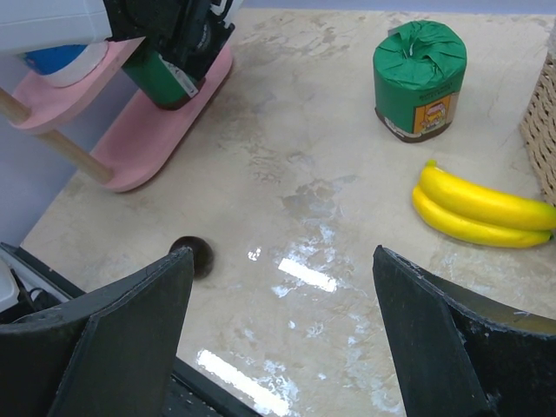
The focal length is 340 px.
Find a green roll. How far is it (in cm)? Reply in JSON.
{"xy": [420, 62], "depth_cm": 41.4}
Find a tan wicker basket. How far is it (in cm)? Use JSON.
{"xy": [537, 128], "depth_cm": 40.6}
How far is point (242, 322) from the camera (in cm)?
45.7
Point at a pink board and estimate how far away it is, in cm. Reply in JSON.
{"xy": [137, 143], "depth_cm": 65.2}
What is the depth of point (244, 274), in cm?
48.8
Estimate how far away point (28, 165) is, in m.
0.67
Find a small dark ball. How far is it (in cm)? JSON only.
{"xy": [203, 254], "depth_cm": 48.3}
